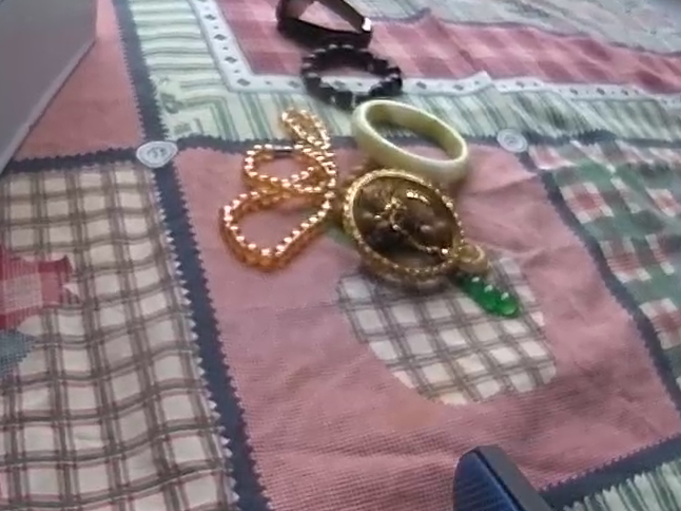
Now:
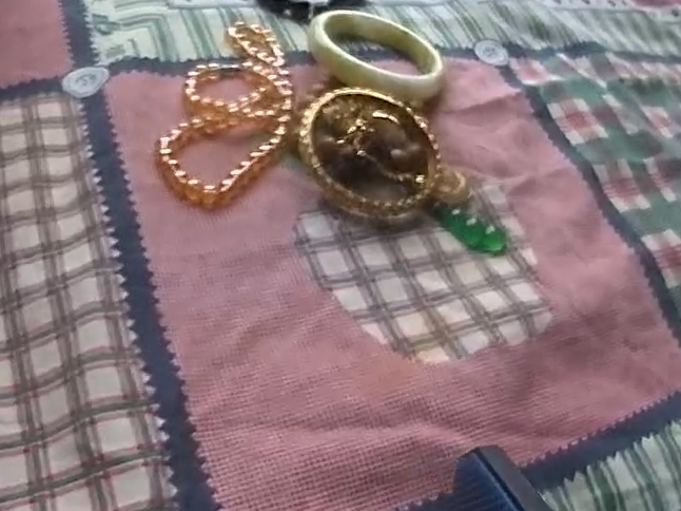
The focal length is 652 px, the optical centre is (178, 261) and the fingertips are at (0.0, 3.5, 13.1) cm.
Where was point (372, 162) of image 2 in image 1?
[404, 235]
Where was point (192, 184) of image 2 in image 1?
[250, 248]
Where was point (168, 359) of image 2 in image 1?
[230, 391]
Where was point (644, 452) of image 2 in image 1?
[636, 487]
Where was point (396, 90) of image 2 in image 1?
[427, 173]
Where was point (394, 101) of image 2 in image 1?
[425, 183]
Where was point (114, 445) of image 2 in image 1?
[186, 457]
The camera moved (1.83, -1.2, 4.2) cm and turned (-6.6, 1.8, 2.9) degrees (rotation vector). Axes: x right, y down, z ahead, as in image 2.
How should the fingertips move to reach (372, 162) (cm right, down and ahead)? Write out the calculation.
Match in image 1: (404, 235)
Lens distortion: too large to triangulate
Depth ~ 28.0 cm
Right of the camera ~ 8.6 cm
Down from the camera ~ -4.4 cm
From the fingertips = (right, down, depth) - fingertips = (8.6, -4.4, 28.0) - (0.0, 3.5, 13.1) = (8.6, -7.9, 14.9) cm
Between the fingers? no
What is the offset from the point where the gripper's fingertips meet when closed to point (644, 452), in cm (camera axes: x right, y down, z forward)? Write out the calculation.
Match in image 1: (636, 487)
Lens distortion: too large to triangulate
Depth ~ 20.8 cm
Right of the camera ~ 19.1 cm
Down from the camera ~ 7.8 cm
From the fingertips = (right, down, depth) - fingertips = (19.1, 7.8, 20.8) - (0.0, 3.5, 13.1) = (19.1, 4.3, 7.7) cm
Between the fingers? no
